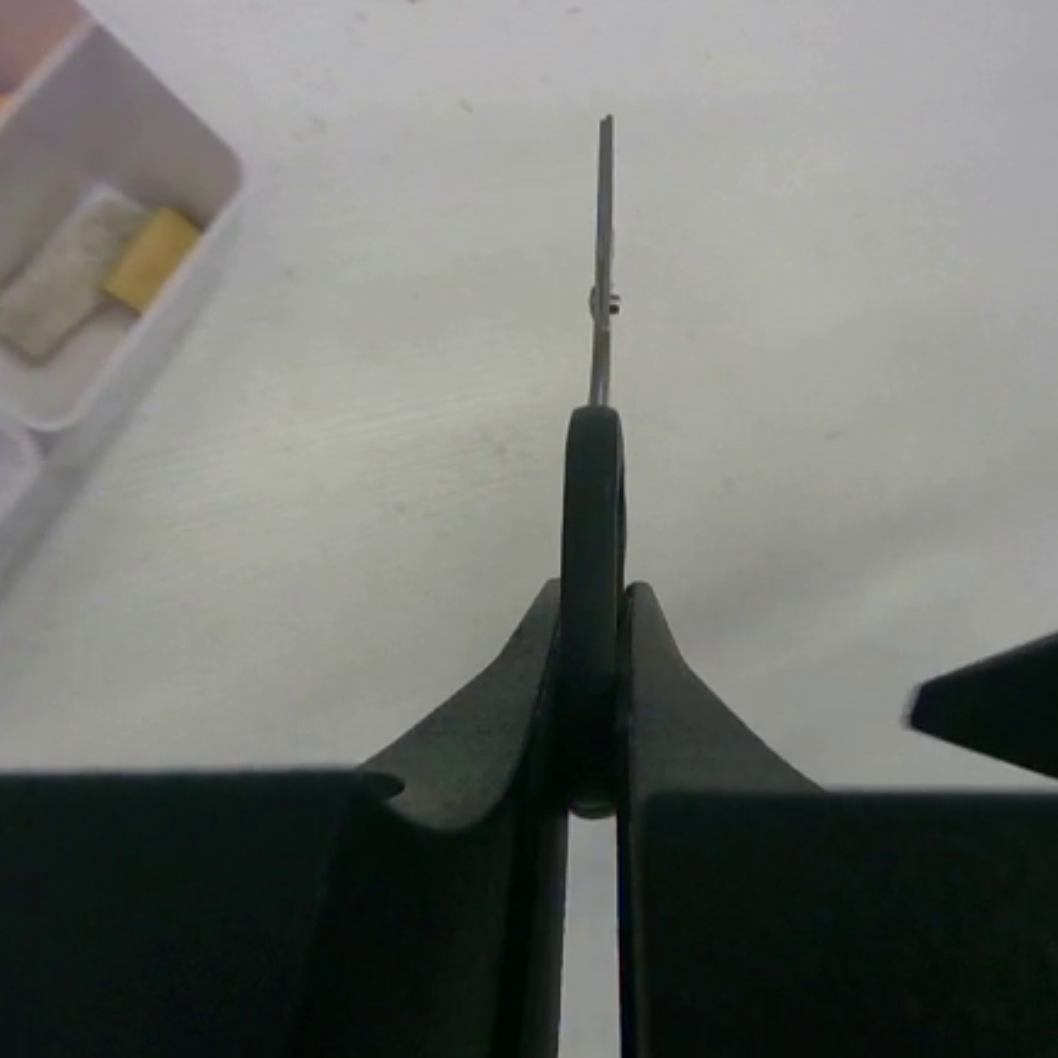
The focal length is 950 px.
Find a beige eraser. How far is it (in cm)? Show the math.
Pixel: (159, 247)
Endpoints: (121, 301), (182, 216)
Size in pixels = √((182 - 121)² + (301 - 216)²) = 105 px
Physical size ≈ 3.3 cm
Depth = focal length · physical size / size in pixels = 950 · 3.3 / 105 = 29.9 cm
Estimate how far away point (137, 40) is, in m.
0.318
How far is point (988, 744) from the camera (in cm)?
23.8
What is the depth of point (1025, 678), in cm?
23.3
